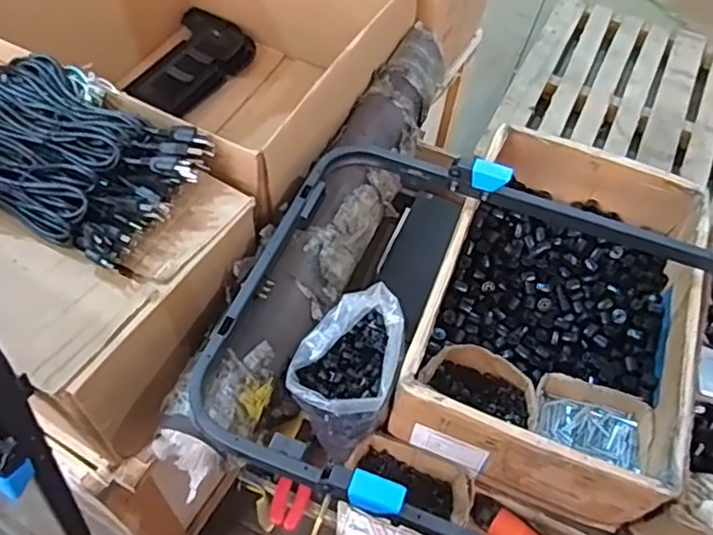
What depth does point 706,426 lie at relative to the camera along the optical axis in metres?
0.885

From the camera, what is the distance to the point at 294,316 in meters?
0.825

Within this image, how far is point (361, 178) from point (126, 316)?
39.6 cm

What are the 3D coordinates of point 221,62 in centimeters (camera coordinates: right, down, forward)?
(-27.7, -42.1, 130.6)

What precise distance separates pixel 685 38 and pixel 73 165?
8.206 feet

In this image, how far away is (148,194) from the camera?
2.669 ft

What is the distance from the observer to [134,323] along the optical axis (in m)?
0.736

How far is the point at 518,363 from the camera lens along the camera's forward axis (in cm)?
95.1

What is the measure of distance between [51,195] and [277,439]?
0.430 metres

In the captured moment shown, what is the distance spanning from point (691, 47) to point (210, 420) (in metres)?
2.532

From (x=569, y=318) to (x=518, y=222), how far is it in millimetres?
183

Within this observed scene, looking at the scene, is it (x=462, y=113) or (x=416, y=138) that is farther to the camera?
(x=462, y=113)

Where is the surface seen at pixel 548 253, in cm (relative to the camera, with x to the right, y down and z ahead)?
(31.7, -2.4, 105.2)

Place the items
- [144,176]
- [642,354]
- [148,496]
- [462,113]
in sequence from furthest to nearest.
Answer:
[462,113], [148,496], [642,354], [144,176]

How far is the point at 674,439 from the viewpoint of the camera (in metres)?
0.764

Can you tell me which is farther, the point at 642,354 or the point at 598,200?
the point at 598,200

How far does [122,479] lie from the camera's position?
873 millimetres

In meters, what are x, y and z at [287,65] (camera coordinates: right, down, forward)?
(-0.150, -0.436, 1.372)

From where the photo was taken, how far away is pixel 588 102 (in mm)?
2275

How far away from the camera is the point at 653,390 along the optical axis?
902mm

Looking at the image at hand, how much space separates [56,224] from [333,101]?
44.5 cm

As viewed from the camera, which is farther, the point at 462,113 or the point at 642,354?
the point at 462,113

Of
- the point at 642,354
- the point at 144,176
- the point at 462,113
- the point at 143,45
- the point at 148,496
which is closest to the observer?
the point at 144,176
